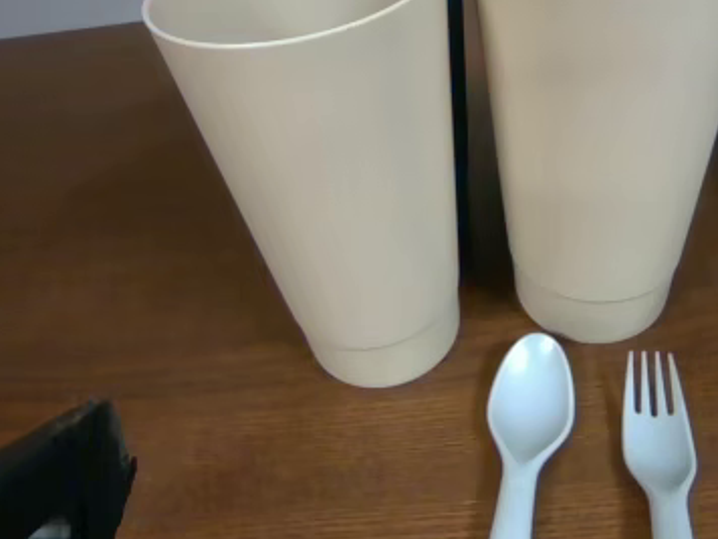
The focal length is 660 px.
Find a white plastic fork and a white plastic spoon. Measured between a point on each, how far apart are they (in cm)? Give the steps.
White plastic fork: at (656, 428), depth ≈ 24.5 cm
White plastic spoon: at (531, 398), depth ≈ 25.7 cm
Difference in the image plane ≈ 4.6 cm
Depth difference = 25.7 - 24.5 = 1.2 cm
Total distance = √(difference in the image plane² + depth difference²) = √(4.6² + 1.2²) = 4.8 cm
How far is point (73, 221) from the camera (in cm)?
39.0
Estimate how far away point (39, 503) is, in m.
0.075
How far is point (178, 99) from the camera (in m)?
0.487
